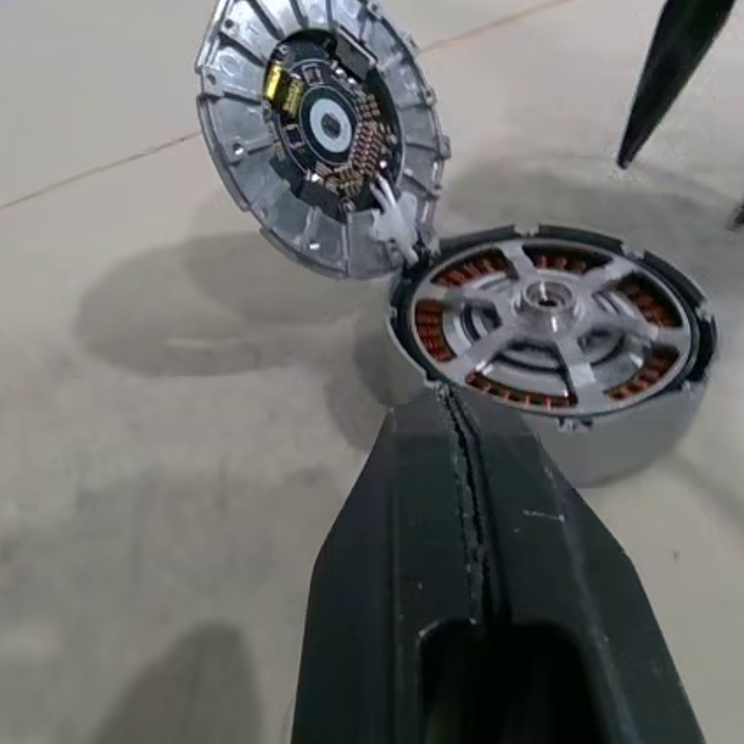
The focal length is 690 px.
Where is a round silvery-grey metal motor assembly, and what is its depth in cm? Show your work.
Location: (576, 329)
Endpoints: (205, 40), (666, 449)
Apparent span = sqrt((666 - 205)^2 + (449 - 40)^2) = 616 px
Real span ≈ 15.9 cm
Depth = focal length * real span / apparent span = 690 * 15.9 / 616 = 17.8 cm
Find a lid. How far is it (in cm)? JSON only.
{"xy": [315, 104], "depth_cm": 18.9}
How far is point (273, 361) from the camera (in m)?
0.23
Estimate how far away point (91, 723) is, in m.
0.14
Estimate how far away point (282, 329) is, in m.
0.24
